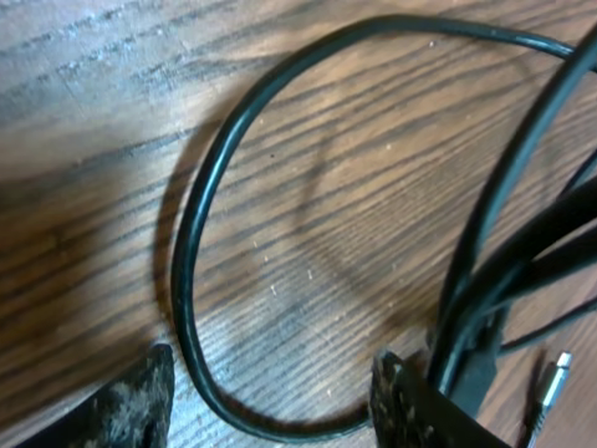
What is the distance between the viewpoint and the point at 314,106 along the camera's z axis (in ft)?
0.38

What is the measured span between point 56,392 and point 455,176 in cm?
14.2

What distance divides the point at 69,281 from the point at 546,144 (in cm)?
19.3

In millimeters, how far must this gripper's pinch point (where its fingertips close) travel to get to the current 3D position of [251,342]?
23

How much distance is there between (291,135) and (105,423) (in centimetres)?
8.2

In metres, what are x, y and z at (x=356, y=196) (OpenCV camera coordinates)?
(0.018, -0.009, 0.129)

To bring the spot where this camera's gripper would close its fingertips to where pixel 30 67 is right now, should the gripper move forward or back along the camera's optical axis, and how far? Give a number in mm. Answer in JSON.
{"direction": "back", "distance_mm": 17}

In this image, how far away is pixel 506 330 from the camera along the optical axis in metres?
0.19

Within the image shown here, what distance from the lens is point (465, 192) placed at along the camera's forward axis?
0.517 feet

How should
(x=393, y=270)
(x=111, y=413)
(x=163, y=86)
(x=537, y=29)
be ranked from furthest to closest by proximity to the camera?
1. (x=537, y=29)
2. (x=393, y=270)
3. (x=163, y=86)
4. (x=111, y=413)

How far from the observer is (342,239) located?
128 mm

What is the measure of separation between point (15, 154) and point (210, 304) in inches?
2.24

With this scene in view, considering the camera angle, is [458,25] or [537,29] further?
[537,29]

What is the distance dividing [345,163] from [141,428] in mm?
88

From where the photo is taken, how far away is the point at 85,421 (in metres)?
0.06

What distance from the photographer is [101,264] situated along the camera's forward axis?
9.1 cm

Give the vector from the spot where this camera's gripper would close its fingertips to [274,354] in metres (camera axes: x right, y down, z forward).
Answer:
(-0.002, 0.005, 0.026)

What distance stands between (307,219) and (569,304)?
17.5cm

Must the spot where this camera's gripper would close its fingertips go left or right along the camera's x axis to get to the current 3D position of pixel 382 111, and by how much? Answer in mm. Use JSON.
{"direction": "right", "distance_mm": 32}

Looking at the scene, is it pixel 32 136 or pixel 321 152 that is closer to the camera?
pixel 32 136

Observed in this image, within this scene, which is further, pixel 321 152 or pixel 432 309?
pixel 432 309

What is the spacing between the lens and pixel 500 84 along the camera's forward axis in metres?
0.16

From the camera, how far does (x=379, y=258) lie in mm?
138

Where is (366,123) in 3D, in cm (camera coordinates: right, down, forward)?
(2.1, -3.1, 12.6)

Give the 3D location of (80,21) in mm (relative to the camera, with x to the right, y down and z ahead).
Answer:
(-46, -42, 82)

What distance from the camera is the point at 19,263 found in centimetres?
8.2

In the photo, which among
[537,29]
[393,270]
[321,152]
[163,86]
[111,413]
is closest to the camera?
[111,413]
